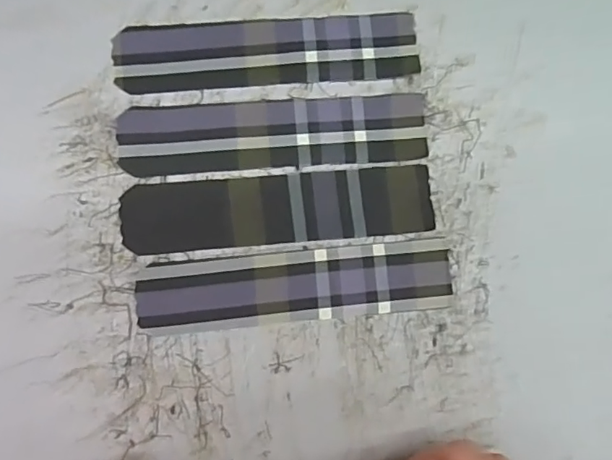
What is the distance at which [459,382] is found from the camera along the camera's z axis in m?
0.25

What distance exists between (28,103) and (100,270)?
0.08m

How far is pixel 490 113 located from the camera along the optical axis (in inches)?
10.42

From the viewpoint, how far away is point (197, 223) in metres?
0.24

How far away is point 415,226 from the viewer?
0.26m

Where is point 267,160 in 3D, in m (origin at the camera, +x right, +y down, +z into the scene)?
(-0.018, -0.032, 0.250)

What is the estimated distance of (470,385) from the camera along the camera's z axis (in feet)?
0.83

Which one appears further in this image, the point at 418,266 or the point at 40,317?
the point at 418,266

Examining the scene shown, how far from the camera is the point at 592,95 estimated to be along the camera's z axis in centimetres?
27.2

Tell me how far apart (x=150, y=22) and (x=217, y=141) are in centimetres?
6.5

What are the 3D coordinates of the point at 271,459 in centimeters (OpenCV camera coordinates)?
(-1.5, 10.0, 24.1)

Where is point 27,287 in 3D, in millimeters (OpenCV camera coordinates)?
(-121, 25, 232)

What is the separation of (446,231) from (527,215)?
1.59 inches

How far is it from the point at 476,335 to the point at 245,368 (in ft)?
0.35

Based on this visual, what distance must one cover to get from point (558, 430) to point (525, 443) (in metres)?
0.02

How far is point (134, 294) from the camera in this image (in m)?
0.24

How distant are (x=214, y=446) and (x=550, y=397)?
15.2 cm

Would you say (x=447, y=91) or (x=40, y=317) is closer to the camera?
(x=40, y=317)

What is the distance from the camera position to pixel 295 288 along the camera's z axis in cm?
24.7

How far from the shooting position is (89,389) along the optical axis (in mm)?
232

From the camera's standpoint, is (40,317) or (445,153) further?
(445,153)
